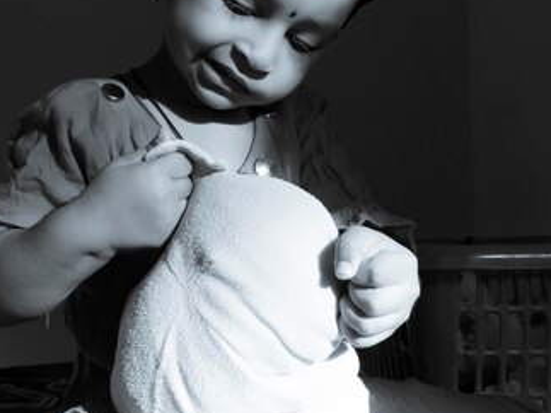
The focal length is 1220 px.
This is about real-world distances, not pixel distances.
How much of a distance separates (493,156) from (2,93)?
81cm

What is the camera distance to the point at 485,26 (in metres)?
2.01

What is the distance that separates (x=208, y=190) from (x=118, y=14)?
39.6 inches

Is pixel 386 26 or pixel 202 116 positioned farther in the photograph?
pixel 386 26

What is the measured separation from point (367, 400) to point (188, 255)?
0.17 m

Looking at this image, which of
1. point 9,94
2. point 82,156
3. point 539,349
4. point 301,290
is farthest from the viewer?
point 9,94

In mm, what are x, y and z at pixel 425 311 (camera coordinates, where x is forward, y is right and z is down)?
(1074, 132, 92)

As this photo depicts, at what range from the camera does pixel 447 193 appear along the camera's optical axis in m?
2.03

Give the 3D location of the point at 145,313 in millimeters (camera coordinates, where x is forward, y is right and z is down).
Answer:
(760, -79, 65)

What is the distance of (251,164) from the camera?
0.94 metres

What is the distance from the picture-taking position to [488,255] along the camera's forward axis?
1.04m

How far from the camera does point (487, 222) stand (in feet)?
6.72

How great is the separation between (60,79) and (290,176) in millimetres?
820

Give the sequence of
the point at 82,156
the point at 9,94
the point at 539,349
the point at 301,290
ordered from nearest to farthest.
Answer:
the point at 301,290 < the point at 82,156 < the point at 539,349 < the point at 9,94

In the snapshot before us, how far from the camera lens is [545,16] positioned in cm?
192

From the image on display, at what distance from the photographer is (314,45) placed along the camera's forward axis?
33.7 inches

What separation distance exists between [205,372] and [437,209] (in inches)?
51.9

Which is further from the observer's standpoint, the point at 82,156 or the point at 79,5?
the point at 79,5

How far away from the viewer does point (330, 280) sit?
76 cm

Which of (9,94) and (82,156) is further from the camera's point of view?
(9,94)

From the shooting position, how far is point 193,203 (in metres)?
0.78

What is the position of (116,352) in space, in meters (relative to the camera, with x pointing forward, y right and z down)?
(0.79, -0.10, 0.09)

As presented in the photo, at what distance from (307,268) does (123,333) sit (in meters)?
0.12
